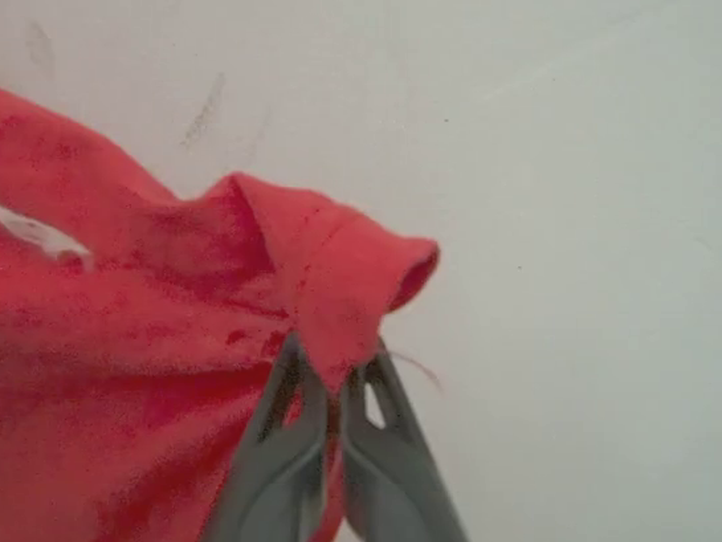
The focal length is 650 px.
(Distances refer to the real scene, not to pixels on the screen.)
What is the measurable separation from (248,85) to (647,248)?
0.135 m

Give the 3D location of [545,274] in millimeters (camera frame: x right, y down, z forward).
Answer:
(59, 1, 211)

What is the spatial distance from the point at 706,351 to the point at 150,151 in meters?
0.194

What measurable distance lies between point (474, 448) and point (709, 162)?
4.81 inches

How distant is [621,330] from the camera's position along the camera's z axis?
0.697 feet

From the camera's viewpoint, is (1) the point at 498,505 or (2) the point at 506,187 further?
(1) the point at 498,505

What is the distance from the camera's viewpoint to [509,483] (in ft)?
0.789

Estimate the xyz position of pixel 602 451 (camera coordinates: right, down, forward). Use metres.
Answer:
(0.083, 0.062, 0.228)

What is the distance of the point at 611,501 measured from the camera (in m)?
0.235

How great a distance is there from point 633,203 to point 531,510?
119mm

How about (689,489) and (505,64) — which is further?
(689,489)

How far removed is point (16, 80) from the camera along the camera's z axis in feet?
0.726

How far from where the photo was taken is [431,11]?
0.625 feet

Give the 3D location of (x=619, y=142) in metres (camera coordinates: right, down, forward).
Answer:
(0.076, -0.038, 0.193)

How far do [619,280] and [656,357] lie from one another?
29 mm

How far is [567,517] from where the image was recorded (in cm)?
24.1

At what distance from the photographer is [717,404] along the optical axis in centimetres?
21.5

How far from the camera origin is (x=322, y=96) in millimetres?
205

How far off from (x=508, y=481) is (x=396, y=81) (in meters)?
0.147

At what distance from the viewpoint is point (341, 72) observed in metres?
0.201
